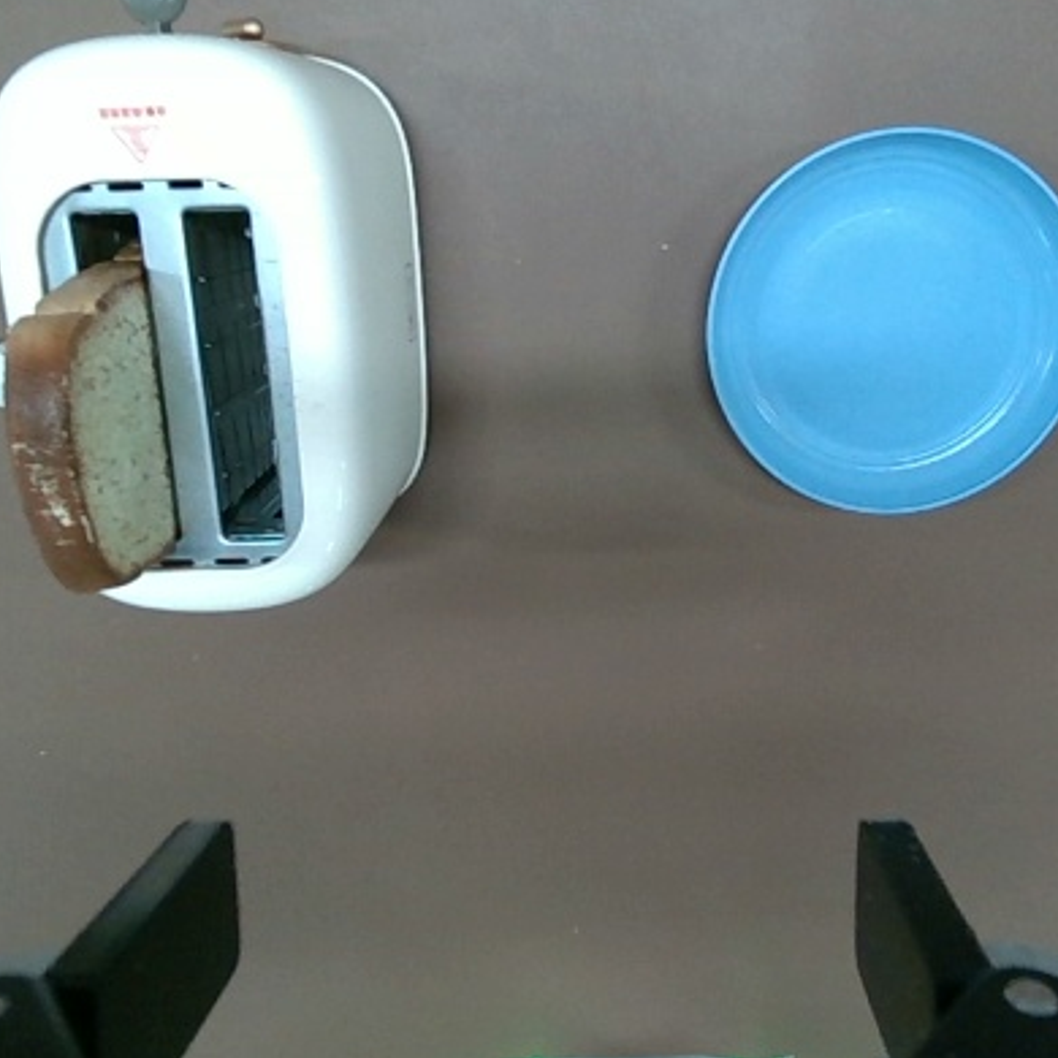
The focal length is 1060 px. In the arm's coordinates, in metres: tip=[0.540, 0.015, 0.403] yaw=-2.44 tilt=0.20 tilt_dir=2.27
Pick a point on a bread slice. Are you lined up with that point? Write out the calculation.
Bread slice: at (85, 421)
Going straight down, the gripper lands at: (596, 341)
Offset right in the picture ≈ -0.163 m
Offset up in the picture ≈ 0.019 m (measured in the arm's xy plane; from this camera angle, the point appears below the landing spot)
Picture right, in the arm's axes = (cos(yaw), sin(yaw)) = (cos(-2.44), sin(-2.44)) = (-0.764, -0.645)
Picture up, in the arm's axes = (-sin(yaw), cos(yaw)) = (0.645, -0.764)
Move = offset right × picture right + offset up × picture up = -0.163 × (-0.764, -0.645) + 0.019 × (0.645, -0.764) = (0.137, 0.091) m
New position = tip + move = (0.540, 0.015) + (0.137, 0.091) = (0.677, 0.106) m
Distance to move = √(0.137² + 0.091²) = 0.164 m
Lined up (within 0.02 m)? 0.164 ≥ 0.02, so no
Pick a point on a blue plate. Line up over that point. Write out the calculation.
Blue plate: at (899, 297)
Going straight down, the gripper lands at: (596, 341)
Offset right in the picture ≈ 0.159 m
Offset up in the picture ≈ 0.020 m
Picture right, in the arm's axes = (cos(yaw), sin(yaw)) = (cos(-2.44), sin(-2.44)) = (-0.764, -0.645)
Picture up, in the arm's axes = (-sin(yaw), cos(yaw)) = (0.645, -0.764)
Move = offset right × picture right + offset up × picture up = 0.159 × (-0.764, -0.645) + 0.020 × (0.645, -0.764) = (-0.109, -0.118) m
New position = tip + move = (0.540, 0.015) + (-0.109, -0.118) = (0.431, -0.103) m
Distance to move = √((-0.109)² + (-0.118)²) = 0.161 m
Lined up to begin with (within 0.02 m)? 0.161 ≥ 0.02, so no
